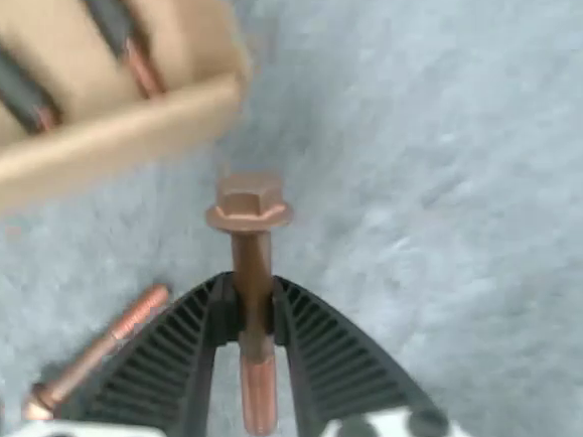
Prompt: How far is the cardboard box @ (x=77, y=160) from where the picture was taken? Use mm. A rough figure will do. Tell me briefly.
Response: The cardboard box @ (x=77, y=160) sits about 156 mm away.

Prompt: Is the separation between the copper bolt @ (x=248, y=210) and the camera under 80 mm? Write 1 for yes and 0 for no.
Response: 0

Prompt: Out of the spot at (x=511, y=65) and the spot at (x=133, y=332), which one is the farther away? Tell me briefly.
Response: It would be the spot at (x=511, y=65).

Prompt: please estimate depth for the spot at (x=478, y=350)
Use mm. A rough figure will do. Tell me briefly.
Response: 252 mm from the camera.

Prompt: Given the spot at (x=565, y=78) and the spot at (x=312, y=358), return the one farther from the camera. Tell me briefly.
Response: The spot at (x=565, y=78) lies farther out.

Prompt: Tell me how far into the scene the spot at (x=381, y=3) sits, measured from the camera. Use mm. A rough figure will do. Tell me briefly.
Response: Close to 242 mm.

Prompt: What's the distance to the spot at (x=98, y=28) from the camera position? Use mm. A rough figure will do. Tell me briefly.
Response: That's 197 mm.

